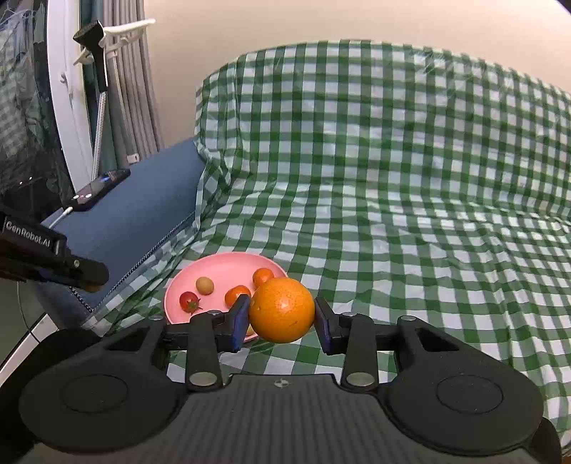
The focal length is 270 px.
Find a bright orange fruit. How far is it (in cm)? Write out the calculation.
Pixel: (282, 308)
Edge pixels: (249, 310), (314, 310)
Size in the image = 314 − 249 = 65 px
Real size ≈ 3.1 cm
Distance = focal length × real size ÷ size in the image = 270 × 3.1 ÷ 65 = 12.9 cm
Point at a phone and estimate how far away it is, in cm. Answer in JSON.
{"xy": [84, 200], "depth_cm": 36.9}
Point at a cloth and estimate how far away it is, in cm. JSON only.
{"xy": [403, 179], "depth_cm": 65.7}
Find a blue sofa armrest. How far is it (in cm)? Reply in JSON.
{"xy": [153, 203], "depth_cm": 47.5}
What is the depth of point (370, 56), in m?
0.57
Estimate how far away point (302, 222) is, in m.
0.60
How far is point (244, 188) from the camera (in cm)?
72.4
